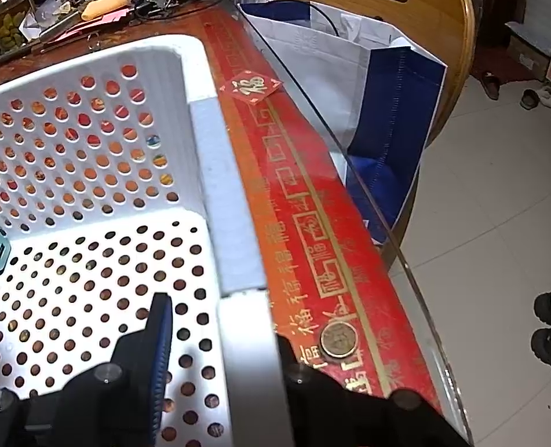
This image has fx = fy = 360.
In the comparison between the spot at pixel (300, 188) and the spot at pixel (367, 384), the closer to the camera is the spot at pixel (367, 384).
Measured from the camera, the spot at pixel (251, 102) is 325 mm away.
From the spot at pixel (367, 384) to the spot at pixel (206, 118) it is 157 mm.
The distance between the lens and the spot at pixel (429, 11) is 401 mm.
